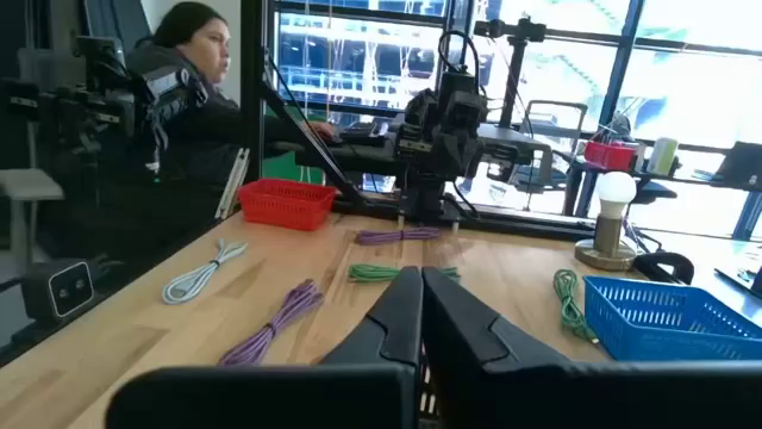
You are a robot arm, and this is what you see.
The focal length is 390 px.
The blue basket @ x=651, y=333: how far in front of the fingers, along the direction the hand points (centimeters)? 21.8
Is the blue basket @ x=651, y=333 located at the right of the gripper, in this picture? yes
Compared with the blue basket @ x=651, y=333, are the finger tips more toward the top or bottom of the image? top
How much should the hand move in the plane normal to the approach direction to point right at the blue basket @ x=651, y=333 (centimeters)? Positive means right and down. 25.0, 18.6
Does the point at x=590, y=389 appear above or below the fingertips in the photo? below
